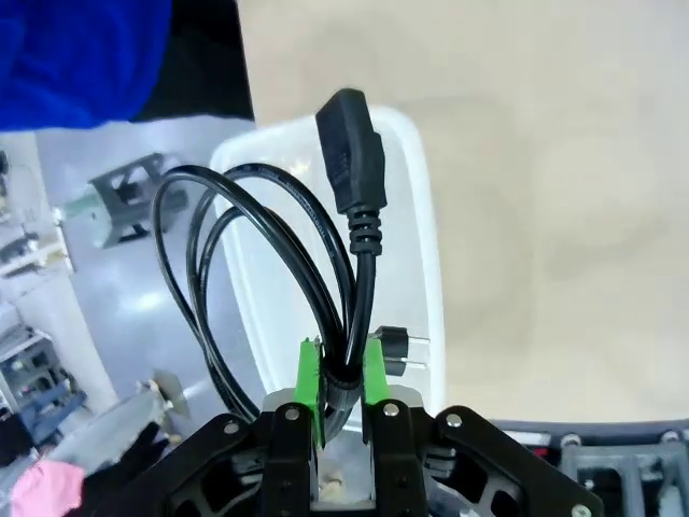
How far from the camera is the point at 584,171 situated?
13.10 inches

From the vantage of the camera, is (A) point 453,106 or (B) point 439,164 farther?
(B) point 439,164

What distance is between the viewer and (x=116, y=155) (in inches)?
74.24

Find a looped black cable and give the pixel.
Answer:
(354, 162)

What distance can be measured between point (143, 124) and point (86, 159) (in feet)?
2.19

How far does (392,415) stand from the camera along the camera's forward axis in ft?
0.33

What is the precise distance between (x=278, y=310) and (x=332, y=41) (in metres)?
0.31

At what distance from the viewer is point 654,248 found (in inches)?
12.68

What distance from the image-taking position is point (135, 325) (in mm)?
2354

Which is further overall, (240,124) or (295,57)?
(240,124)

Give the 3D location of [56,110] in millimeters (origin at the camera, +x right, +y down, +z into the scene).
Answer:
(-433, -234, 442)

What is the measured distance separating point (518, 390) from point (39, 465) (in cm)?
244.6

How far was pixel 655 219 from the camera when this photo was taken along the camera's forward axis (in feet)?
1.03

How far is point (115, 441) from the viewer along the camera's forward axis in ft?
7.04

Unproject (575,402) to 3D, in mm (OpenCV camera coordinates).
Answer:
(295, 174, 416)

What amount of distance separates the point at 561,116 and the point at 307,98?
0.920 ft

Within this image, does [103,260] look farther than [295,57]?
Yes

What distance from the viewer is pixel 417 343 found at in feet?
1.51
